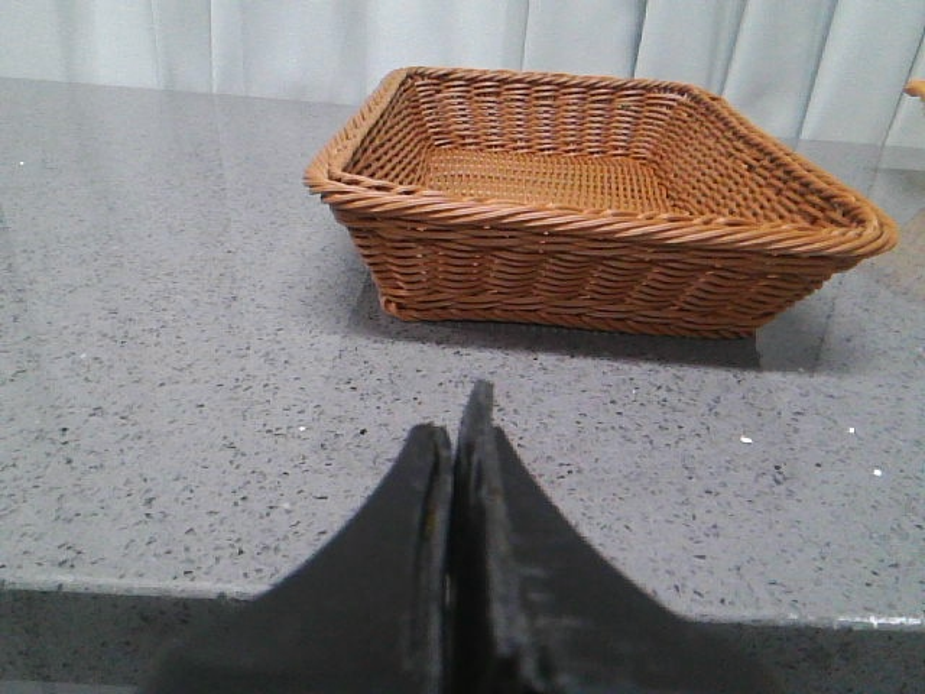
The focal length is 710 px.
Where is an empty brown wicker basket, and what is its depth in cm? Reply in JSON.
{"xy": [591, 219], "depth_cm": 26.3}
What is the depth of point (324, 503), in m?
0.213
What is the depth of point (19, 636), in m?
0.181
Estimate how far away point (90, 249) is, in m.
0.367
